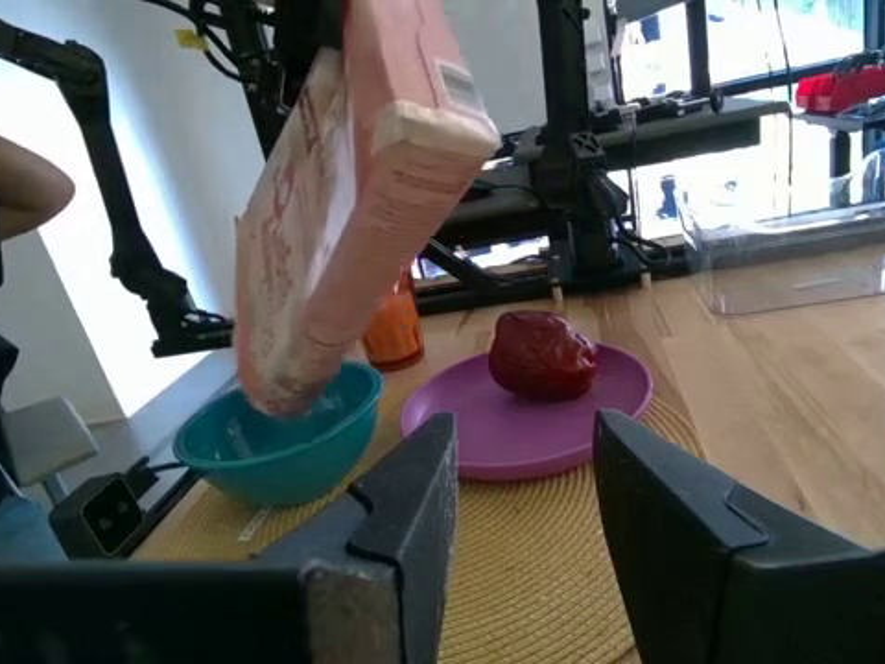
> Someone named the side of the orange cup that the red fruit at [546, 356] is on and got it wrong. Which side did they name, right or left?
left
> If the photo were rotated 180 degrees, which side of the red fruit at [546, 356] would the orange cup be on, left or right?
right
